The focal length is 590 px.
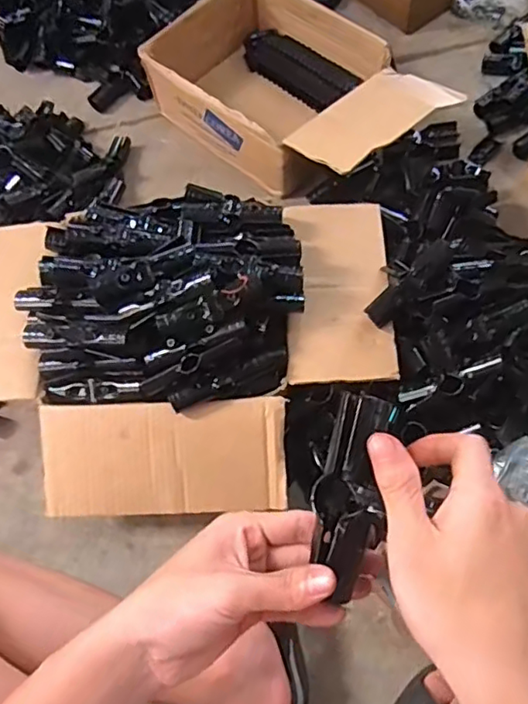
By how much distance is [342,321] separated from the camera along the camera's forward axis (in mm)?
737

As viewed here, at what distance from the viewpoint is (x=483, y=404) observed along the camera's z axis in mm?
707

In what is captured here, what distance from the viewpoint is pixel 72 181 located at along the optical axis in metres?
0.973

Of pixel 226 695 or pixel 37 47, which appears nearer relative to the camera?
pixel 226 695

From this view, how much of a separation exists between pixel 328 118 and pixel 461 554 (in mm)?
744

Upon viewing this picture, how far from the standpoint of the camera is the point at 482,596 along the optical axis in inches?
11.07

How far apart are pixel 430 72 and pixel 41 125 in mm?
710

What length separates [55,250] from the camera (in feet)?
2.647

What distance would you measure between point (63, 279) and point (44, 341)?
0.078 metres

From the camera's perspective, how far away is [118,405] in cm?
72.2

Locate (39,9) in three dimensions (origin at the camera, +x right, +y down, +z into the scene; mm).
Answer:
(-435, -662, 1142)

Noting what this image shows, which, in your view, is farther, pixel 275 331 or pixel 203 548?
pixel 275 331

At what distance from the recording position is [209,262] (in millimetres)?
699

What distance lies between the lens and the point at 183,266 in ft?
2.288

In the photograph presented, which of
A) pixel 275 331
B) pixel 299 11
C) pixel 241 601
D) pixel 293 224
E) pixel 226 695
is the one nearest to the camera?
pixel 241 601

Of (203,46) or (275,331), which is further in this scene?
(203,46)

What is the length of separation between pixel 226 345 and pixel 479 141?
24.31 inches

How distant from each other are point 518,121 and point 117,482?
85.6 centimetres

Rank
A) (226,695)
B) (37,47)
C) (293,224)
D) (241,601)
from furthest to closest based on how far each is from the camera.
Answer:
(37,47) > (293,224) > (226,695) > (241,601)

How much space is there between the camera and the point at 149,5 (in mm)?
1125

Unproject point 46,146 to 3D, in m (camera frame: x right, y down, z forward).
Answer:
(-0.368, -0.348, 1.002)

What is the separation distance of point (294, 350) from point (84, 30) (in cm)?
82.1

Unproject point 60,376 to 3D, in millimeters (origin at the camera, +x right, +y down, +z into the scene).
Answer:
(-255, 31, 743)
